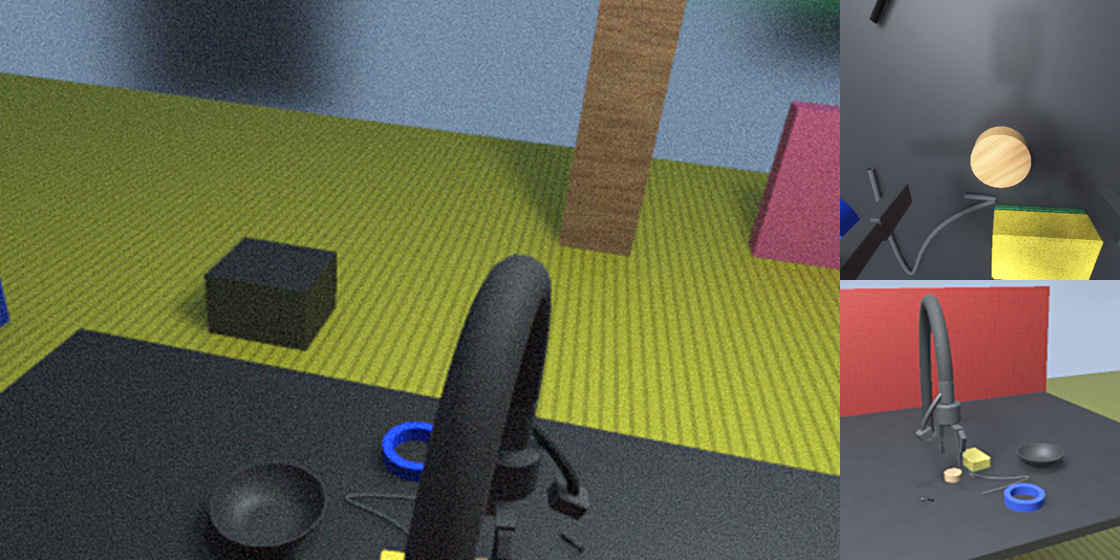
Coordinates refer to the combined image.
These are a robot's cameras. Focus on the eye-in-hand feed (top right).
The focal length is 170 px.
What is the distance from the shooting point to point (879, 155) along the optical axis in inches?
6.95

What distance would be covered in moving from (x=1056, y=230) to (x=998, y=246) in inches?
2.18

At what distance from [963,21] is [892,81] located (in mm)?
73

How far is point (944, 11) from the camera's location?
4.81 inches

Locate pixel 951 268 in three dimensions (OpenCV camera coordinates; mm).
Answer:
(-36, 171, 234)

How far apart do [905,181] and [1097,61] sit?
0.665ft

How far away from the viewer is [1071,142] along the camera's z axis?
14.6 cm

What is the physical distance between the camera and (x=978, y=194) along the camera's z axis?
0.178m

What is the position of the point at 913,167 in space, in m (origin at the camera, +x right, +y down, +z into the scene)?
(-0.065, 0.027, 0.177)

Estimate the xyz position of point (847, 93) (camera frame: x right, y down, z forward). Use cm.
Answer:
(-11.0, -3.9, 15.6)

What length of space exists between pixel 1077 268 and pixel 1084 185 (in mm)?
76

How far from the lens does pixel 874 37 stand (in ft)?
0.443

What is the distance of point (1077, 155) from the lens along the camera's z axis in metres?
0.150

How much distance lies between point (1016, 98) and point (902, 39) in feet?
0.316

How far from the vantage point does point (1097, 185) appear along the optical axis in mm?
159

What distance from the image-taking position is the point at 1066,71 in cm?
12.5

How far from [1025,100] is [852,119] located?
153 millimetres

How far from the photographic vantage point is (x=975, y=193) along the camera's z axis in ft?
0.593
